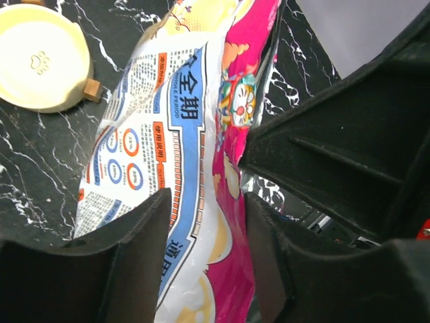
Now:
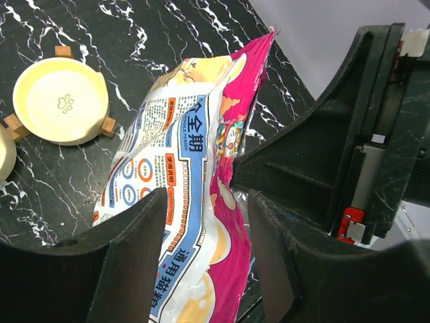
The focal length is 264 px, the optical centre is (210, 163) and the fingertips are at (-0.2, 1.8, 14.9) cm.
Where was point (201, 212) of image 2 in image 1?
[197, 196]
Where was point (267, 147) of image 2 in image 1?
[296, 117]
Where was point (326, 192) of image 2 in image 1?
[388, 188]
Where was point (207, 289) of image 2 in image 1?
[205, 297]
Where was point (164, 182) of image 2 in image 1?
[152, 156]
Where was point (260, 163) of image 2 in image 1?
[284, 139]
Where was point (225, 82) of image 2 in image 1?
[229, 24]
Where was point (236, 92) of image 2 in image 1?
[244, 35]
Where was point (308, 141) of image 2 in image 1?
[360, 110]
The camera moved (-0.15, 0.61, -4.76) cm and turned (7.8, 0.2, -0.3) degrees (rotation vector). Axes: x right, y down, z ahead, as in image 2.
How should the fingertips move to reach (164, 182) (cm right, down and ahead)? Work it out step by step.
In image 1: (152, 156)
Lens distortion: small
With the camera's turn undone = (152, 156) rotated by (-7.8, -0.2, 0.3) degrees = (151, 192)
Shift in x = 151 - 164 = -13 px
Pixels from centre = 151 - 210 = -59 px
Depth = (focal length * move right - pixels from centre * move ahead) / shift = (264 * (-0.15) - (-59) * (-4.76)) / (-13) = (-39.6 - 280.84) / (-13) = -320.44 / (-13) = 24.6 cm
Right of the camera = (x - centre x) * depth / focal length = (164 - 210) * 24.6 / 264 = -4.3 cm
Down from the camera = (y - centre y) * depth / focal length = (182 - 163) * 24.6 / 264 = 1.8 cm
From the fingertips = (right, down, depth) - fingertips = (-4.3, 1.8, 24.6) - (-0.2, 1.8, 14.9) = (-4.1, 0.0, 9.7) cm
Between the fingers? no
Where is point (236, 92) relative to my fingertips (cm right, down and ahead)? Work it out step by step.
In image 1: (244, 35)
Lens distortion: small, but there's too little parallax to triangulate reliably
Depth ~ 20.0 cm
Right of the camera = (x - centre x) * depth / focal length = (236 - 210) * 20.0 / 264 = 2.0 cm
Down from the camera = (y - centre y) * depth / focal length = (92 - 163) * 20.0 / 264 = -5.4 cm
From the fingertips = (right, down, depth) - fingertips = (2.0, -5.4, 20.0) - (-0.2, 1.8, 14.9) = (2.2, -7.2, 5.1) cm
Between the fingers? no
